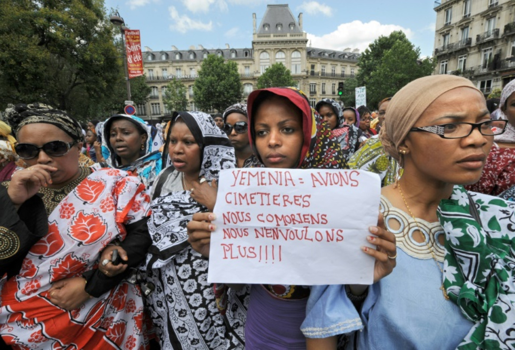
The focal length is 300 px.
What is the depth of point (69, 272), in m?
0.651
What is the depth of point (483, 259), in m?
0.452
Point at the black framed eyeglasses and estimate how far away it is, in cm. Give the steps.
Pixel: (465, 129)
Edges: (409, 130), (505, 127)
Size in the image = √((505 - 409)² + (130 - 127)²) = 96 px
Actual size ≈ 15.1 cm
Distance = focal length × actual size / size in the image = 300 × 15.1 / 96 = 47.2 cm
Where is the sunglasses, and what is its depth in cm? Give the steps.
Pixel: (46, 148)
Edges: (16, 151), (75, 143)
Size in the image = √((75 - 16)² + (151 - 143)²) = 60 px
Actual size ≈ 12.8 cm
Distance = focal length × actual size / size in the image = 300 × 12.8 / 60 = 64.0 cm
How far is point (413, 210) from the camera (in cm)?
53.3
